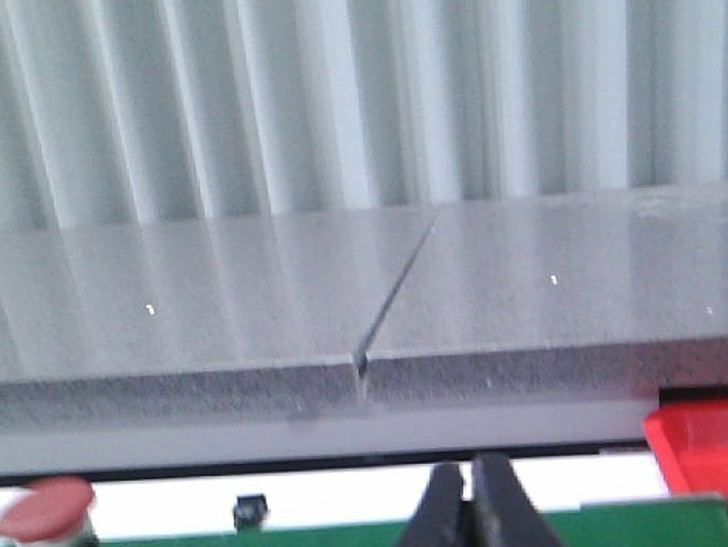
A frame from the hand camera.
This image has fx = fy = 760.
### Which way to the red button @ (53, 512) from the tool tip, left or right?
left

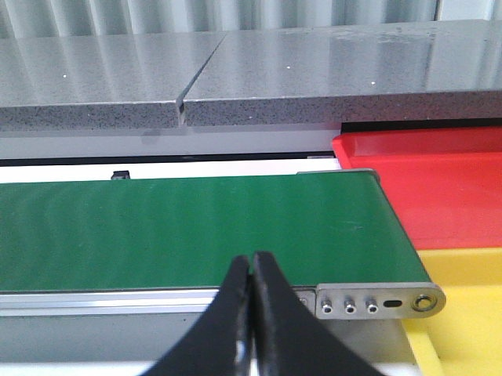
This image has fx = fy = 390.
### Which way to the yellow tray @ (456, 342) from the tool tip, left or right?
right

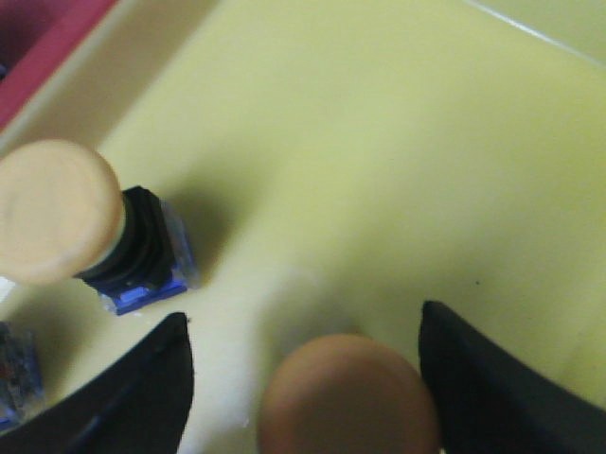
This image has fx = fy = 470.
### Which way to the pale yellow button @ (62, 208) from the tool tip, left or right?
left

